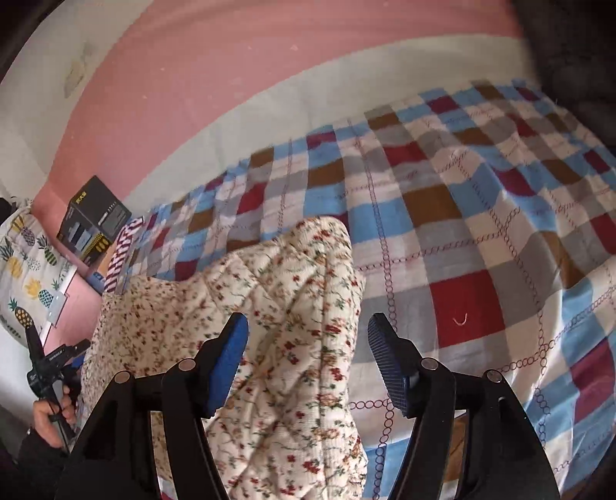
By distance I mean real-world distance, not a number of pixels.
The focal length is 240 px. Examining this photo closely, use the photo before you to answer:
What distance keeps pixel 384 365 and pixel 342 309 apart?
0.247 ft

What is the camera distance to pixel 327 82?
45.4 cm

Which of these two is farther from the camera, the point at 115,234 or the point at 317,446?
the point at 115,234

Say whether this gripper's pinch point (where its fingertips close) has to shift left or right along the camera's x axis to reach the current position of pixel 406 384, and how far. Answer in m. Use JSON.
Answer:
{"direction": "right", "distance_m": 0.031}

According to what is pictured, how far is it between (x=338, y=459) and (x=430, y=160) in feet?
1.343

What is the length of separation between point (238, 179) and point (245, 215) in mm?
164

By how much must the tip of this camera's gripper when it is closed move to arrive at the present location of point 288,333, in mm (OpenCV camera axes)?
(-13, 16, 32)

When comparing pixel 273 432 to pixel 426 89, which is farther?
pixel 426 89

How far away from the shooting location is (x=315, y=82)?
17.94 inches

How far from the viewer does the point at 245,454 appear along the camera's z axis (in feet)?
0.359

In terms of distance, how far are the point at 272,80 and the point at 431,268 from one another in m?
0.546

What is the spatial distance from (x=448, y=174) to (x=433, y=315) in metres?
0.229

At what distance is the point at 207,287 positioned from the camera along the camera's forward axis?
0.217 meters

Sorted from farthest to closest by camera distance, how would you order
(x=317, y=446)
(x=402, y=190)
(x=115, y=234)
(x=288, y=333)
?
(x=115, y=234) > (x=402, y=190) > (x=288, y=333) > (x=317, y=446)

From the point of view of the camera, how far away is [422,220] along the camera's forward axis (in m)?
0.269

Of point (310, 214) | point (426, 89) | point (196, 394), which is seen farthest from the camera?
point (426, 89)

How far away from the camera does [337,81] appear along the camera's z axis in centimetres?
45.1

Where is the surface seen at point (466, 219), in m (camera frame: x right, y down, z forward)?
(0.198, -0.049, 0.242)

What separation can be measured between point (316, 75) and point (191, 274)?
53.2 centimetres

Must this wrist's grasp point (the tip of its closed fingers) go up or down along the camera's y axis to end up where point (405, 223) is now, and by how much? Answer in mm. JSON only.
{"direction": "up", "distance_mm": 81}

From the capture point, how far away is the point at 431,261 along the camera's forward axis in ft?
0.758

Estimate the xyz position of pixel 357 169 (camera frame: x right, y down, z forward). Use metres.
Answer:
(0.090, -0.158, 0.390)

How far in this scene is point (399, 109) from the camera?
0.451m

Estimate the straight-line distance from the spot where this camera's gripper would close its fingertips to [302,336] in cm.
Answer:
3.1

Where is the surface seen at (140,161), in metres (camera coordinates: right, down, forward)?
(-0.570, -0.335, 0.619)

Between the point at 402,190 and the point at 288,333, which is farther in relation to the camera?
the point at 402,190

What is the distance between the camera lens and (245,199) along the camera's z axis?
478 mm
